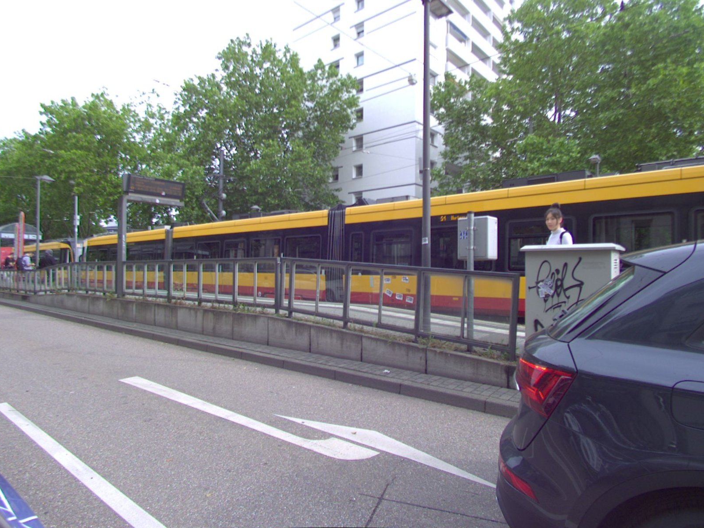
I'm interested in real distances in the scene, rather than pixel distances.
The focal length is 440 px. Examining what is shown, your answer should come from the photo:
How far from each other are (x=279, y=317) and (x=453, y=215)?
20.7 ft

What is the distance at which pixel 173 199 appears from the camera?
40.7 feet

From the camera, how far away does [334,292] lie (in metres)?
14.4

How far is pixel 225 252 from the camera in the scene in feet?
60.0

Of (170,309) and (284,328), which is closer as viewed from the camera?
(284,328)

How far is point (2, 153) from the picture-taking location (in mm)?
50386

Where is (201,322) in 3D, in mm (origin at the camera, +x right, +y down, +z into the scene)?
(-2942, 1116, 8511)

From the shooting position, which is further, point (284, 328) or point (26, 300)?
point (26, 300)

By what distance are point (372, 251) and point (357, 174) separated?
32117 millimetres

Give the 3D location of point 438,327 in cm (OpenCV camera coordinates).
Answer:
(119, 85, 607)

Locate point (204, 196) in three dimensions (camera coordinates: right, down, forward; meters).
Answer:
(-13.85, -6.15, 40.92)

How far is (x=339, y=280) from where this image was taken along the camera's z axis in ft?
46.1

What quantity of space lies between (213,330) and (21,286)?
1419 cm

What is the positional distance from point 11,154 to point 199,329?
57.1m

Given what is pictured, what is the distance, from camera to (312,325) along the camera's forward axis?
21.5 ft

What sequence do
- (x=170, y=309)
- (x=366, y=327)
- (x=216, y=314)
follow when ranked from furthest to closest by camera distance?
(x=170, y=309)
(x=216, y=314)
(x=366, y=327)

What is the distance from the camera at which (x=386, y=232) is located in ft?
42.4

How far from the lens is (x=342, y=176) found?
148 feet

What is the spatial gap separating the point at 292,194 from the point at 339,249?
72.8 ft

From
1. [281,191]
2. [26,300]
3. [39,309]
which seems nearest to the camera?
[39,309]

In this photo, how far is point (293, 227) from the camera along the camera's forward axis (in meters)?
15.5

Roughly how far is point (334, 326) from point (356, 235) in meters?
7.41

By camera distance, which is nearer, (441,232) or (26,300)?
(441,232)
